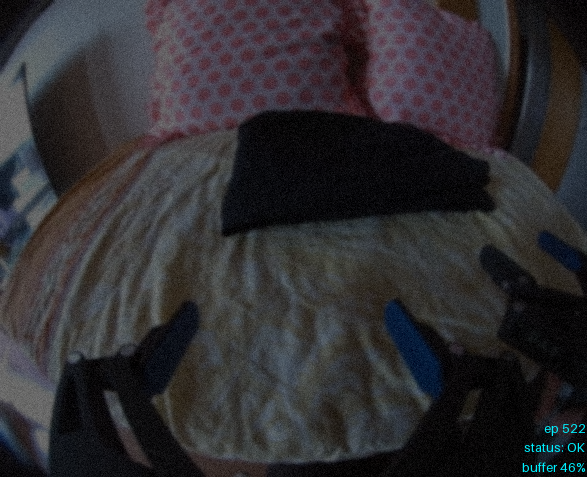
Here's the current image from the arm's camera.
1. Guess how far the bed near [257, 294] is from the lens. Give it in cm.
14.6 cm
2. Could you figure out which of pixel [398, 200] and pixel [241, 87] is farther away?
Pixel [241, 87]
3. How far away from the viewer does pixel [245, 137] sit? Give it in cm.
22.6 cm
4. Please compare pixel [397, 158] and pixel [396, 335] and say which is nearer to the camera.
Pixel [396, 335]
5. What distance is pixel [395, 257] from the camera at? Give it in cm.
16.3 cm
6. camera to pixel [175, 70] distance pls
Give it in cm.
32.9 cm
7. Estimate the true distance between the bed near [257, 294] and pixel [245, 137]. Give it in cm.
17.1 cm
